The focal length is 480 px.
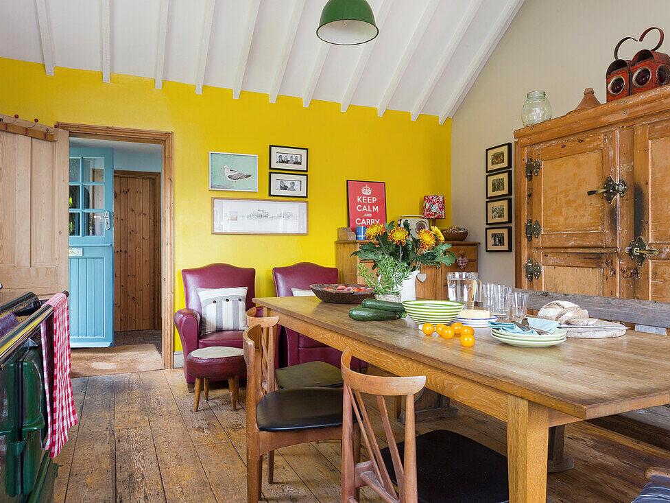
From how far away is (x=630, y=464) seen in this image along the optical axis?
7.81ft

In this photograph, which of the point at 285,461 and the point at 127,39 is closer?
the point at 285,461

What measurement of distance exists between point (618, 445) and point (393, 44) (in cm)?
382

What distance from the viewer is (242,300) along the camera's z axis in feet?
14.0

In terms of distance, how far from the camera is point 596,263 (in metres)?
3.10

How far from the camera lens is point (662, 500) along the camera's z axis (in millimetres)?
1186

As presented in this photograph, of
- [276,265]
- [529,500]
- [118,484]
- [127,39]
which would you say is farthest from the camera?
[276,265]

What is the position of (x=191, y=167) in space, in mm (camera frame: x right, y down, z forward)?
(-1351, -789, 4589)

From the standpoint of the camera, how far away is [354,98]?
5.19 m

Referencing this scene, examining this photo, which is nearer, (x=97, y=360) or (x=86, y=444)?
(x=86, y=444)

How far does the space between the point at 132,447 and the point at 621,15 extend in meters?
4.61

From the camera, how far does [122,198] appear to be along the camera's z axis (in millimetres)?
6535

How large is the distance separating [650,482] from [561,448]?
3.22 feet

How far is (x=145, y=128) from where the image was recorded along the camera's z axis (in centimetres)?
444

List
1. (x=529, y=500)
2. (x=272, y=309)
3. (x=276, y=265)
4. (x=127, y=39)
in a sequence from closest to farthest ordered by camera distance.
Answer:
(x=529, y=500), (x=272, y=309), (x=127, y=39), (x=276, y=265)

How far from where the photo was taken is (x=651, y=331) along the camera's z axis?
7.85ft

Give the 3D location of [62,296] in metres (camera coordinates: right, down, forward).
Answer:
(-1.00, 0.16, 1.80)

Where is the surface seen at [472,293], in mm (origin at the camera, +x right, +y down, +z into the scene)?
(531, 161, 1861)

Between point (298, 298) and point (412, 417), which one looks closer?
point (412, 417)

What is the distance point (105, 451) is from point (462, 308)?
2068 millimetres

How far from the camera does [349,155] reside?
5.25 meters

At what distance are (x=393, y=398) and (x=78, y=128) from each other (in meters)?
3.47

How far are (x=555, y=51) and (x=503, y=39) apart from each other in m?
0.75
